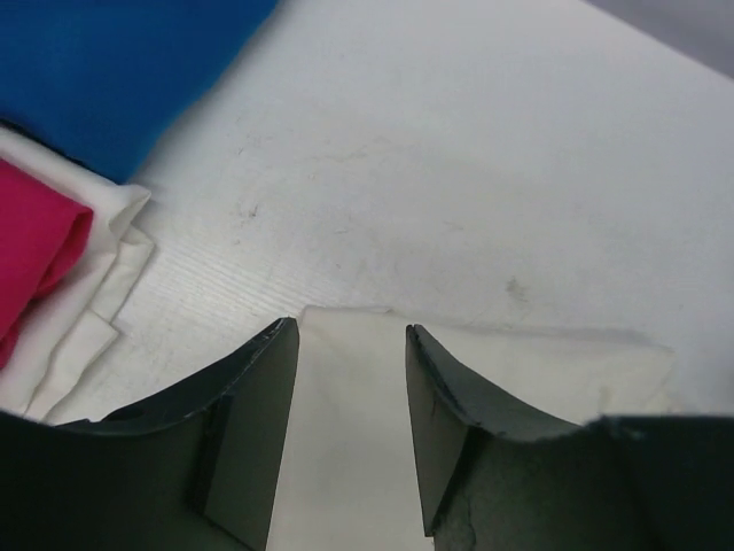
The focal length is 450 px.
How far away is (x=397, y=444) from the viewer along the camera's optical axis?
0.977 ft

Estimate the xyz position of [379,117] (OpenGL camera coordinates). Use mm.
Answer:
(11, 119, -328)

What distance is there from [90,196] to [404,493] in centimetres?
25.9

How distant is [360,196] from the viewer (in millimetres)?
317

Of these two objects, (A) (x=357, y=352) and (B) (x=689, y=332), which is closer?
(A) (x=357, y=352)

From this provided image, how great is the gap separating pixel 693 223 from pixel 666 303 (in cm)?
7.4

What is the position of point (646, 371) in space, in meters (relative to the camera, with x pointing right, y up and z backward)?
(0.214, -0.069, -0.339)

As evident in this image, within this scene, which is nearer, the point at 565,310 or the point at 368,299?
the point at 368,299

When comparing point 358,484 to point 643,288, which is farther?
point 643,288

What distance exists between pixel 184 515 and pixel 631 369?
1.165ft

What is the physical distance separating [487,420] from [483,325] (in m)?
0.257

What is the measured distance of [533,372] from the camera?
323mm

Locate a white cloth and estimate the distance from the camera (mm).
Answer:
(80,310), 257 mm

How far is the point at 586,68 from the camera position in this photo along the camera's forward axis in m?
0.368

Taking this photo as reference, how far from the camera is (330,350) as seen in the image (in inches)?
11.76

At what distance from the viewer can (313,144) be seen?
0.316m

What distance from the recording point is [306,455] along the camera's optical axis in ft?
0.940

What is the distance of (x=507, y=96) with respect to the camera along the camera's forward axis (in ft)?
1.149
